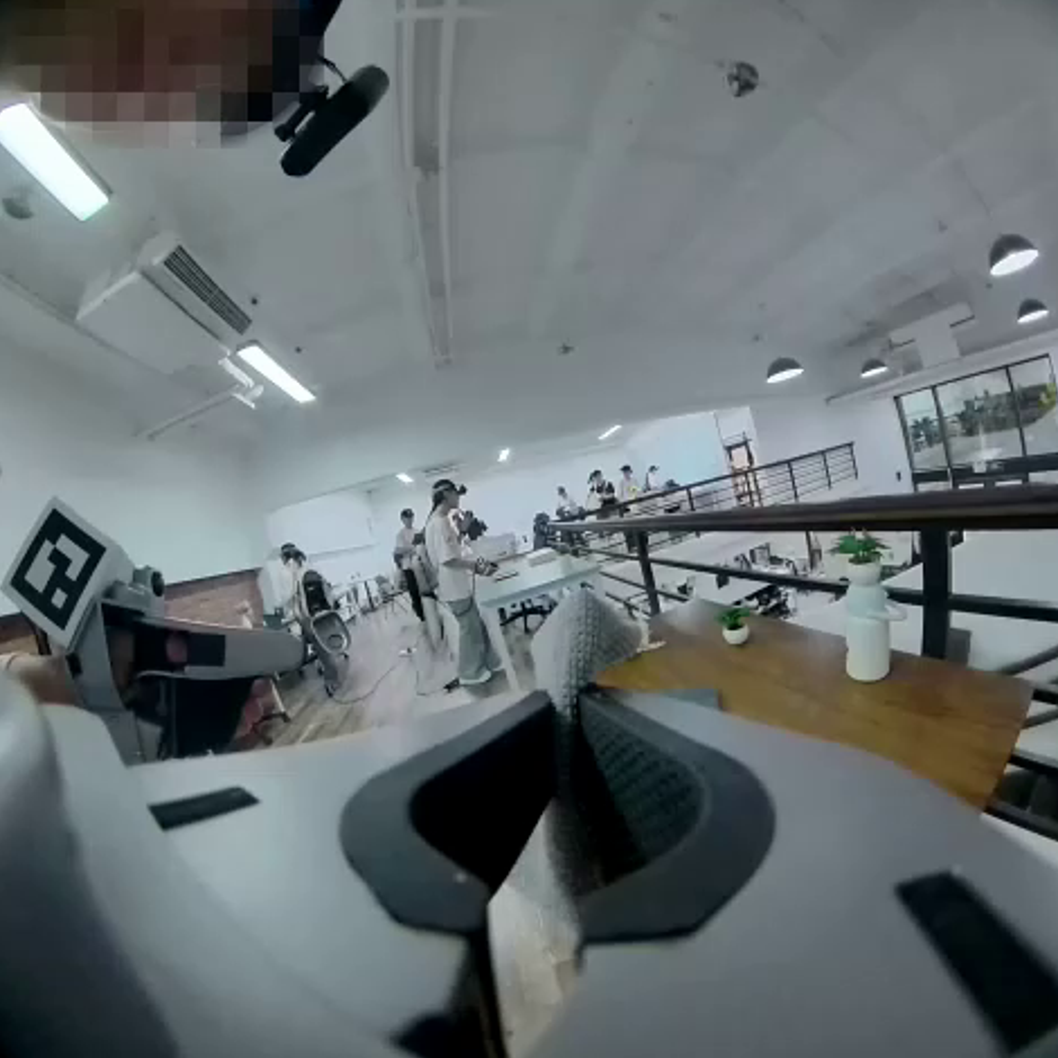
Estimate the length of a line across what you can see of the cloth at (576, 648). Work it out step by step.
True size ≈ 2.3 cm
Endpoints: (547, 620), (601, 672)
Size in pixels = sqrt((601 - 547)^2 + (672 - 620)^2) = 75 px
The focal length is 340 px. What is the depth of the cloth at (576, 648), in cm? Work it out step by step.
Depth = focal length * true size / size in pixels = 340 * 2.3 / 75 = 10.4 cm
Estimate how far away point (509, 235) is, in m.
2.286
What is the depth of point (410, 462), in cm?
392.3
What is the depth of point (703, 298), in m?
3.610
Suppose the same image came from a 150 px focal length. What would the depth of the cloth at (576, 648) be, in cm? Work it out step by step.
Depth = focal length * true size / size in pixels = 150 * 2.3 / 75 = 4.6 cm
